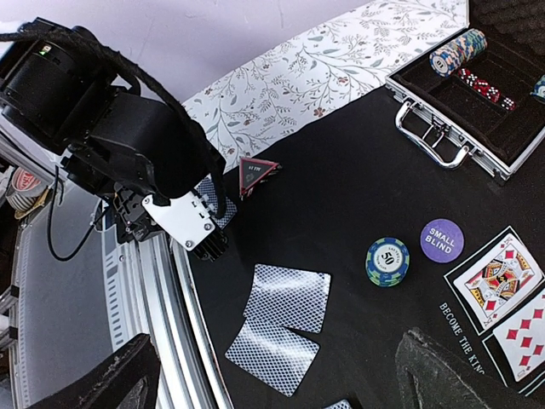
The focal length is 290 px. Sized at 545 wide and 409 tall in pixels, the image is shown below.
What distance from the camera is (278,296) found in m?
0.297

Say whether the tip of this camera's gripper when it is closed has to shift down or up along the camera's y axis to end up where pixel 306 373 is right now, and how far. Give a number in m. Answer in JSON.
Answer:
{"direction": "down", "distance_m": 0.114}

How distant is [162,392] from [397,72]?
51.3 centimetres

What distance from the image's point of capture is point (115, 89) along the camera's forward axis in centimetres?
17.7

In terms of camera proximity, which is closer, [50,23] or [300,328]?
[50,23]

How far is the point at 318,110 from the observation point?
403 mm

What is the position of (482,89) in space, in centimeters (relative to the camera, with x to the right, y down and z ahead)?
(27.7, -15.1, 29.6)

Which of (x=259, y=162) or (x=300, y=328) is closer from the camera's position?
(x=300, y=328)

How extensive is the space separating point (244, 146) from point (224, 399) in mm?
334

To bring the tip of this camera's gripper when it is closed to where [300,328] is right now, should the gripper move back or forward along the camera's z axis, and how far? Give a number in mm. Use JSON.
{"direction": "forward", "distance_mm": 174}

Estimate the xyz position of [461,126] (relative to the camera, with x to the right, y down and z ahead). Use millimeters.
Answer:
(210, -86, 272)

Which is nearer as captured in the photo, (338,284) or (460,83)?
(338,284)

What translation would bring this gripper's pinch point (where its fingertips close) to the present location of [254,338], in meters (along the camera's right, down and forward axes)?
(-0.022, 0.091, 0.190)

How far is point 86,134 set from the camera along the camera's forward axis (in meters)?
0.165

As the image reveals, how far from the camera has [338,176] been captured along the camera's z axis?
1.110ft

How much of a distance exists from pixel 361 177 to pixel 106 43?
0.529 meters

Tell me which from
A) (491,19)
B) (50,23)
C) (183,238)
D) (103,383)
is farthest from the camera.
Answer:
(491,19)

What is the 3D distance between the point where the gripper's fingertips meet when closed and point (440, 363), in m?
0.055

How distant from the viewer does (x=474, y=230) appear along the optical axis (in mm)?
249

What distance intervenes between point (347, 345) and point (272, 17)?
24.03 inches

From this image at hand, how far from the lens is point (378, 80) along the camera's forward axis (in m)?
0.389

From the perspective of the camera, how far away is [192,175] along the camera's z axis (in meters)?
0.201

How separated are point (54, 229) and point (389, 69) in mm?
756

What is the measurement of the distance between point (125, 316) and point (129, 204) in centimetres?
18.1

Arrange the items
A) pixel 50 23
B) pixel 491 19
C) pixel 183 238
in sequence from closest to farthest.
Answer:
pixel 50 23
pixel 183 238
pixel 491 19

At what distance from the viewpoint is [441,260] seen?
0.815 feet

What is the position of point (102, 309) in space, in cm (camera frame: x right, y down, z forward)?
(-26.8, 16.7, 37.9)
